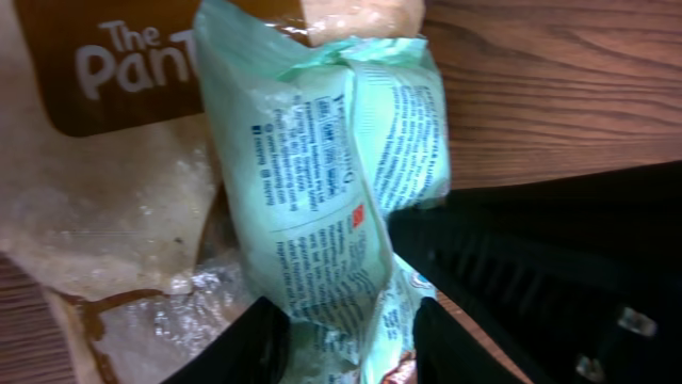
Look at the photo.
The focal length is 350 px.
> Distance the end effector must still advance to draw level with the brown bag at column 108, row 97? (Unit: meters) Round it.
0.04 m
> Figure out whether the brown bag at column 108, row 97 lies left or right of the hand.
left
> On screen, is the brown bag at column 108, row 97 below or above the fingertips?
above
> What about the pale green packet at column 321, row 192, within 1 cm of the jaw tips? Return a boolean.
false
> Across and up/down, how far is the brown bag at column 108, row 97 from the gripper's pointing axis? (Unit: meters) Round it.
0.07 m left, 0.05 m up
